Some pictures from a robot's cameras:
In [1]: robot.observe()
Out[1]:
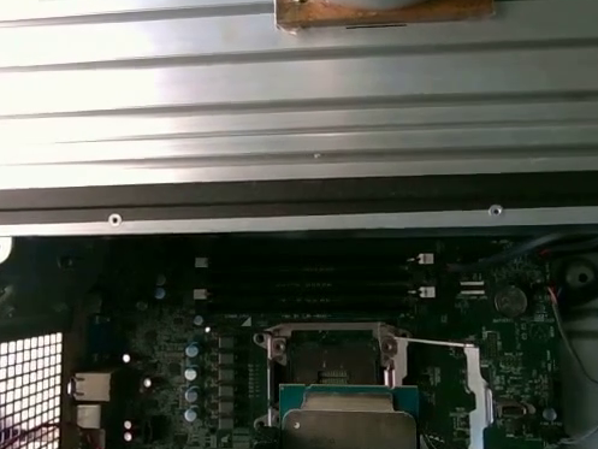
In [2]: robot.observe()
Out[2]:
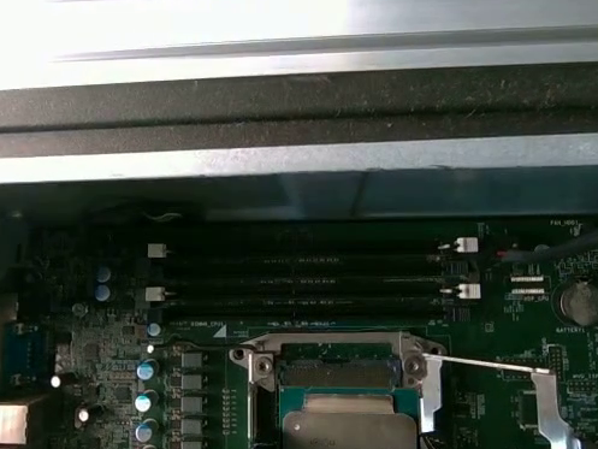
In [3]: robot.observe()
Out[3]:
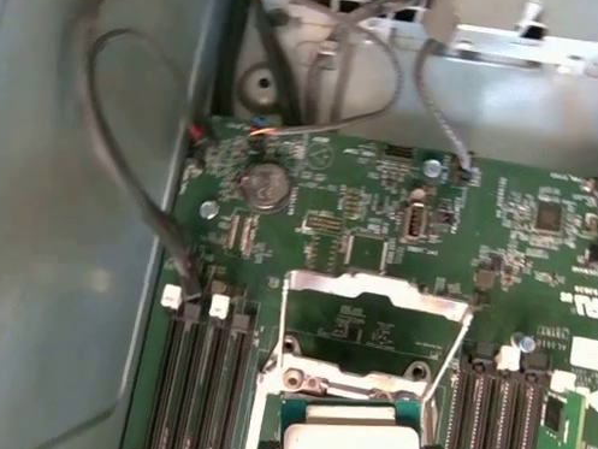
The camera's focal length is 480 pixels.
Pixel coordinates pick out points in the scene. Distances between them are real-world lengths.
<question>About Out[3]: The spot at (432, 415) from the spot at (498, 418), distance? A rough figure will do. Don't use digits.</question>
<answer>twenty-seven millimetres</answer>
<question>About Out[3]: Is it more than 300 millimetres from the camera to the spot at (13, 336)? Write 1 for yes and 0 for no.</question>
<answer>0</answer>
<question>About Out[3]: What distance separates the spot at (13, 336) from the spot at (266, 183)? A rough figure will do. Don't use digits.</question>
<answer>one hundred sixteen millimetres</answer>
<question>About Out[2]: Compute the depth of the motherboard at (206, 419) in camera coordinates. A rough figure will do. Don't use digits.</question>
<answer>two hundred twenty-seven millimetres</answer>
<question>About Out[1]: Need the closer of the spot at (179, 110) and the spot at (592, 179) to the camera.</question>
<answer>the spot at (592, 179)</answer>
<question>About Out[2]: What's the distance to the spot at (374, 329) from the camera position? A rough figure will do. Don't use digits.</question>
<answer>two hundred twenty-eight millimetres</answer>
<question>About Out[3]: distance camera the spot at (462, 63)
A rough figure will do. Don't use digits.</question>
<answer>two hundred thirty-three millimetres</answer>
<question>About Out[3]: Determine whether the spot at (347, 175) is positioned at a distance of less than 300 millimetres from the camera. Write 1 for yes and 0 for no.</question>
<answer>1</answer>
